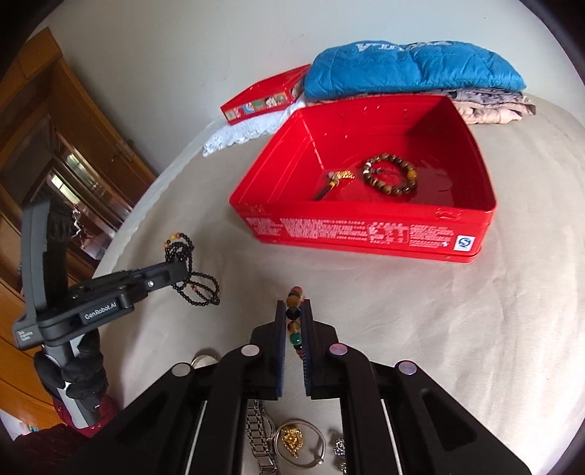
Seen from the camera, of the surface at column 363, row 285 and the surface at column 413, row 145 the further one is the surface at column 413, row 145.
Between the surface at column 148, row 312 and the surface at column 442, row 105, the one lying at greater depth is the surface at column 148, row 312.
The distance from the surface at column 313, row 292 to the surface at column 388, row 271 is seventy-two millimetres.
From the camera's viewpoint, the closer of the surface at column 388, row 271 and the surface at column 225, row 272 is the surface at column 388, row 271.
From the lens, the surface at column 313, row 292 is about two hundred six millimetres away.
